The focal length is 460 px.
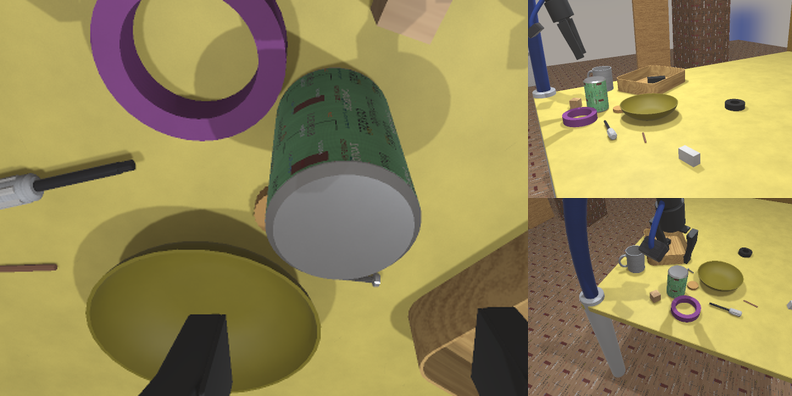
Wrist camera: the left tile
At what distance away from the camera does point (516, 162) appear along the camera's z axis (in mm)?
310

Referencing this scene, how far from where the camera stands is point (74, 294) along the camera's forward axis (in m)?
0.430

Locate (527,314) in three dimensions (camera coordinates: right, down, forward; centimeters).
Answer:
(24.0, 10.6, 40.5)

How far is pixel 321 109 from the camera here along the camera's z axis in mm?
235

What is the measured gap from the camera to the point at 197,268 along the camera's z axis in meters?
0.393

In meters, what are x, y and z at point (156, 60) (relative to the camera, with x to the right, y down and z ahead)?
(-0.065, -0.084, 0.285)

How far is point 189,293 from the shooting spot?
41.3cm

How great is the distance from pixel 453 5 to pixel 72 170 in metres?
0.276

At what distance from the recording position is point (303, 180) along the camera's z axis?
0.199m

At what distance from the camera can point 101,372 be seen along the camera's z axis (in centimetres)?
50.7

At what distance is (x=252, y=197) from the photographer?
0.346 metres

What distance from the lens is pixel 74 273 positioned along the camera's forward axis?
412mm

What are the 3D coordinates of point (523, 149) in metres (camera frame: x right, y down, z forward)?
(0.179, -0.034, 0.303)
